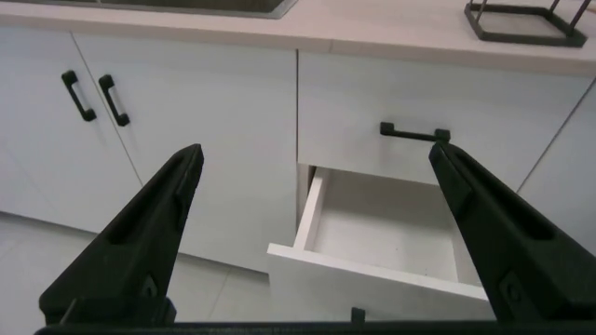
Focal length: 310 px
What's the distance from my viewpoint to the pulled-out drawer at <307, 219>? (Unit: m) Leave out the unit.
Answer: 0.528
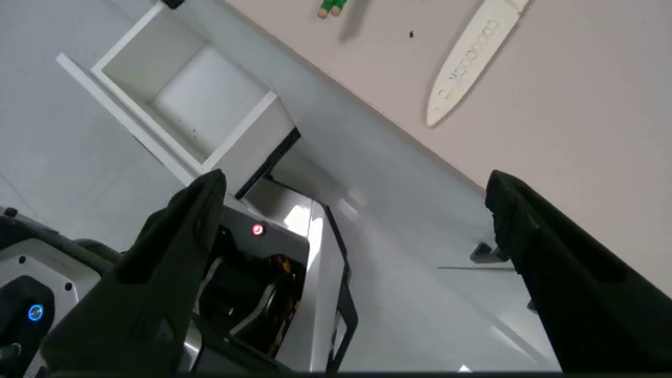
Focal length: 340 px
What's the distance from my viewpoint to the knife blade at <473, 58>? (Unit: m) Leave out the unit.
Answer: 0.246
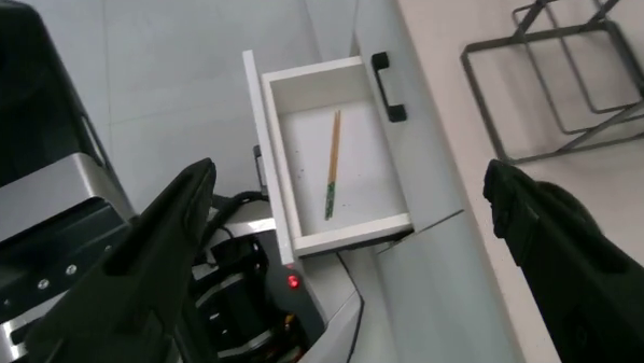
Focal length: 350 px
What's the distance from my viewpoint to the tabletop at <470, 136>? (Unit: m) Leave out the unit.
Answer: 0.310
